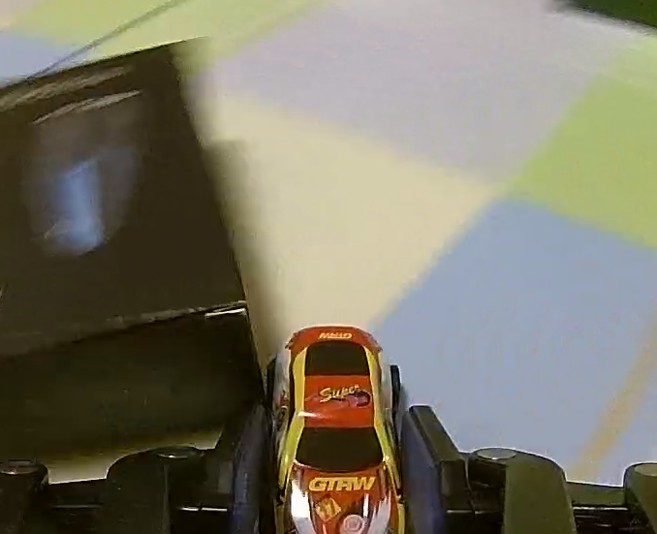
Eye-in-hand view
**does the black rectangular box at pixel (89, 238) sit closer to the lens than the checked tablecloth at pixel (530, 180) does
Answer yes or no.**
yes

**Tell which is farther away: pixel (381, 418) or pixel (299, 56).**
Looking at pixel (381, 418) and pixel (299, 56), the one further back is pixel (299, 56).

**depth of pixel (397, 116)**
Pixel (397, 116) lies at roughly 27.5 cm from the camera.

